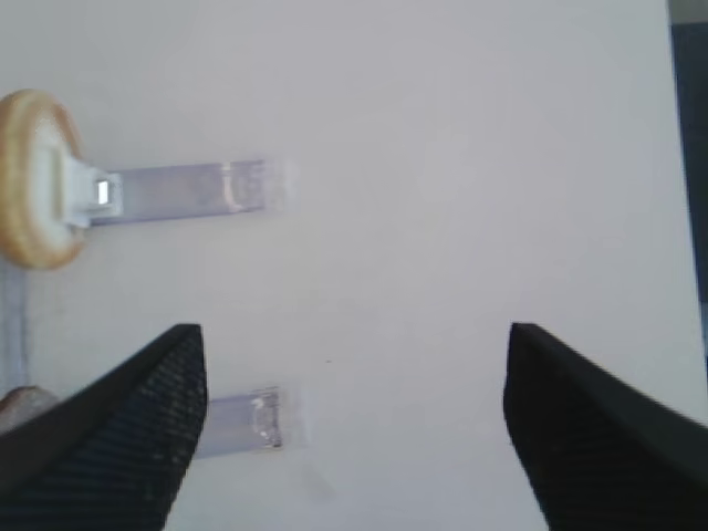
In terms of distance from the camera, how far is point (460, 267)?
0.360m

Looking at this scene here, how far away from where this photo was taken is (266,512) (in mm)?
340

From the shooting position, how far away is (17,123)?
9.80 inches

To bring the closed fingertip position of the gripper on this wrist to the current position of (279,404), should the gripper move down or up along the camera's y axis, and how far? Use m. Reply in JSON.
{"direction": "down", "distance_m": 0.074}

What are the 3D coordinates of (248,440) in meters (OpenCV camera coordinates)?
(-0.068, 0.121, 0.342)

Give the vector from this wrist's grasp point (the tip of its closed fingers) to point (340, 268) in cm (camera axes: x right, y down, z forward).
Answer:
(-1.1, -1.2, 23.0)

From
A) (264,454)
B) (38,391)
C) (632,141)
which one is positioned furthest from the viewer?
(632,141)

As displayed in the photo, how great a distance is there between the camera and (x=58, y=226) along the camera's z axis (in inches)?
11.03

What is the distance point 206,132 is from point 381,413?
0.214 m

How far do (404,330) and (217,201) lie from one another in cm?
14.7

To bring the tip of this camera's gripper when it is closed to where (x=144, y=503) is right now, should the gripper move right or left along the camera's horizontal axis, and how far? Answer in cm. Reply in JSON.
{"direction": "left", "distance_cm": 3.5}

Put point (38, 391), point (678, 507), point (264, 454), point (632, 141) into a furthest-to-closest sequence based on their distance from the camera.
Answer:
point (632, 141)
point (264, 454)
point (38, 391)
point (678, 507)

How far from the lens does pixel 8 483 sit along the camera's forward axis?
0.200ft

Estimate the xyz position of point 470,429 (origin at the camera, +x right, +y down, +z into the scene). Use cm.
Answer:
(7.4, 11.8, 35.5)

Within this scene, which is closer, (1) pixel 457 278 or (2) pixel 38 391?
(2) pixel 38 391

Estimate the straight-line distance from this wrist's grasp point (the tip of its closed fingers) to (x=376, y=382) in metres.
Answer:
0.237

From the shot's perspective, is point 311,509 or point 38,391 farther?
point 311,509

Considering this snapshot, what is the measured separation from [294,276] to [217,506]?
0.492 feet

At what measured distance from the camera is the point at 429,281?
358 millimetres

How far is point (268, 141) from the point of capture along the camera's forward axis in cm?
35.3

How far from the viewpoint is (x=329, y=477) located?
1.132 ft

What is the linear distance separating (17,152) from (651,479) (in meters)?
0.272

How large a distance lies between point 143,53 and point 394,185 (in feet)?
0.597

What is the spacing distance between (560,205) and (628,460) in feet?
1.043

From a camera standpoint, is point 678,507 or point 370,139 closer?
point 678,507

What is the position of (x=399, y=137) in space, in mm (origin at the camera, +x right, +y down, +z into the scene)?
(29, -74, 361)

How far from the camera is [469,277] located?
0.360 metres
